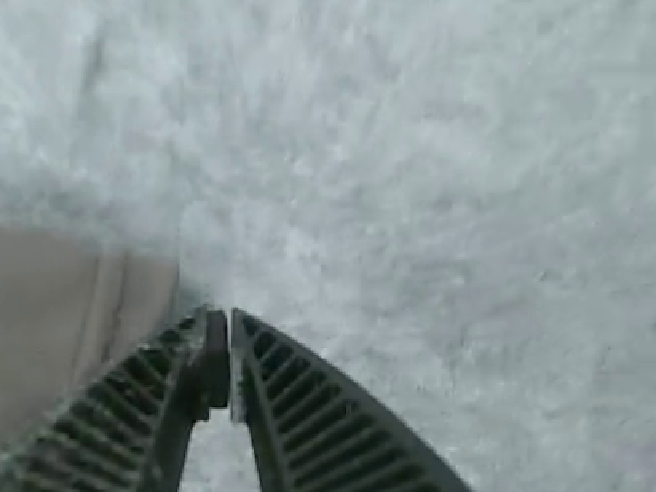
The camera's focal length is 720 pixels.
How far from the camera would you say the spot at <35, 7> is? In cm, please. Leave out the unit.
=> 15.9
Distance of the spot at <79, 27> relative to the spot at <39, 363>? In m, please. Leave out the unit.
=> 0.079
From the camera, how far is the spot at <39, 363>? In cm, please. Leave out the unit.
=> 16.8
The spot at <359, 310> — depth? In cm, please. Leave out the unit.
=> 17.9
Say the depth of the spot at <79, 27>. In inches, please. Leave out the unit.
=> 6.3
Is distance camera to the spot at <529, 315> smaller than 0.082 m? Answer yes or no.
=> no
